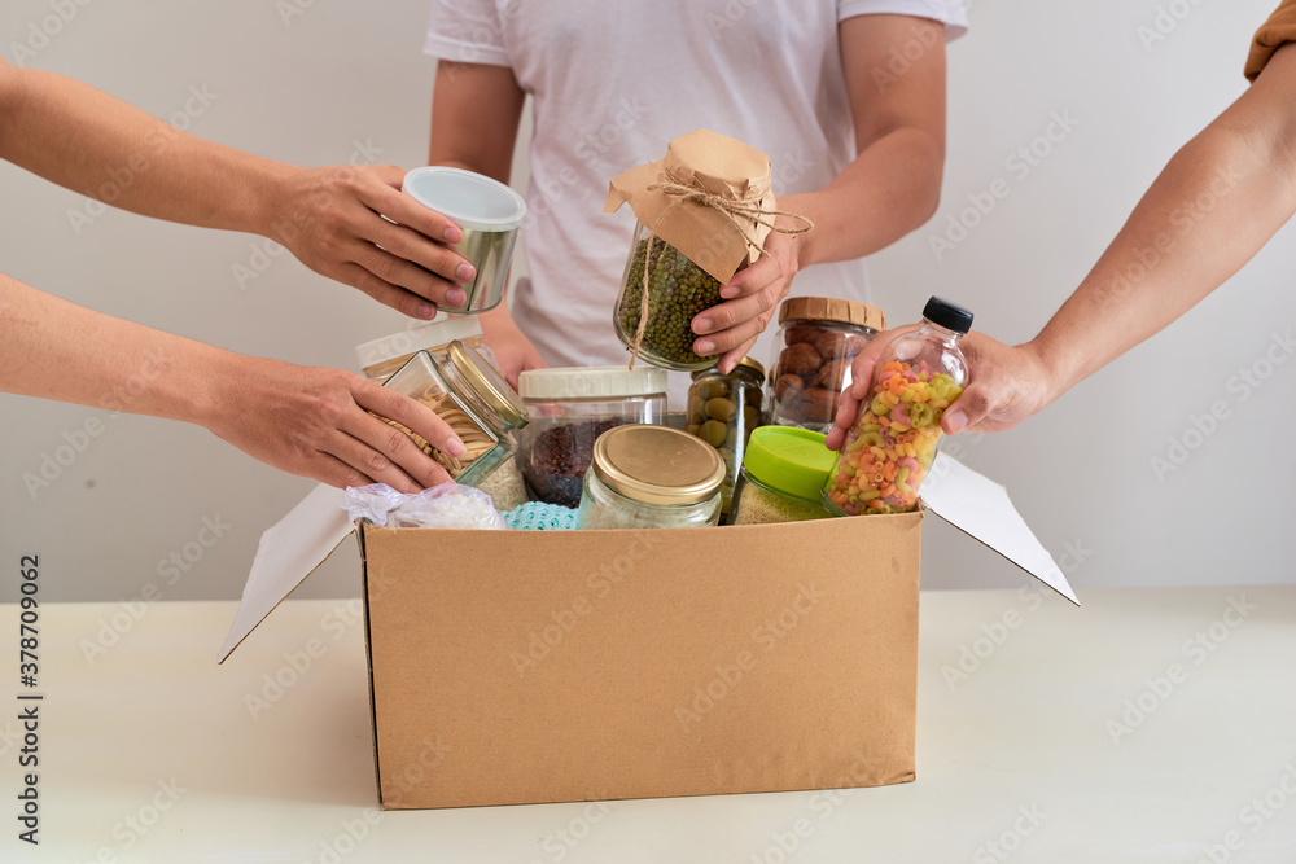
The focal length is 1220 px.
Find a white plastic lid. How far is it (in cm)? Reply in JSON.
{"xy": [590, 382], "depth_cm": 95.8}
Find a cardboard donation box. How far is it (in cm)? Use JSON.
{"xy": [642, 652], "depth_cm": 84.1}
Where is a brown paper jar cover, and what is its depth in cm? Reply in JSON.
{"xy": [695, 218], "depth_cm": 91.0}
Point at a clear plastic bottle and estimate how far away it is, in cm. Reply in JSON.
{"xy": [901, 419], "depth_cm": 85.3}
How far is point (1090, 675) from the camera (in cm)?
106.3
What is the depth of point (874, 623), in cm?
86.4
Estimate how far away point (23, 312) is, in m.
0.80
